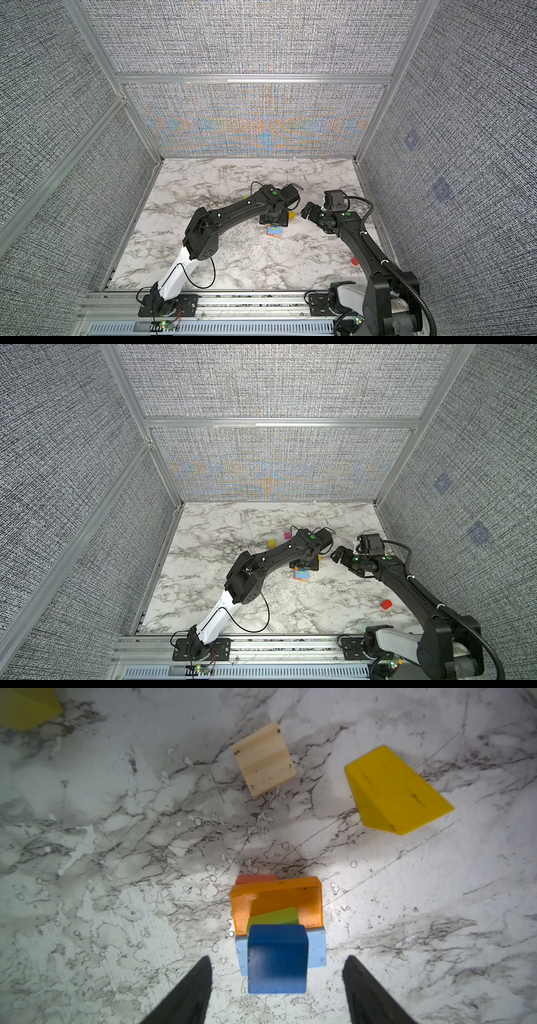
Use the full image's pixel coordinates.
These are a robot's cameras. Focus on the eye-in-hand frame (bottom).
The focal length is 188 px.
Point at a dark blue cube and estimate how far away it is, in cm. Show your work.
Pixel: (277, 958)
Edges: (247, 959), (308, 958)
Apparent size = sqrt((308 - 247)^2 + (959 - 958)^2) = 61 px
Real size: about 3.0 cm
Depth = focal length * real size / apparent size = 188 * 3.0 / 61 = 9.2 cm
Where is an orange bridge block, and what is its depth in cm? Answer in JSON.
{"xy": [279, 897], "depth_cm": 11.7}
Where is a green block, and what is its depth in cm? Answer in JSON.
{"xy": [274, 918], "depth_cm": 11.1}
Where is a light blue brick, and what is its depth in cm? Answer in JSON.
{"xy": [316, 950], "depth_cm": 12.7}
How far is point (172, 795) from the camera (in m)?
0.128
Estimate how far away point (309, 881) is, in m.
0.121
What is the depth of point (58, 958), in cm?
16.1
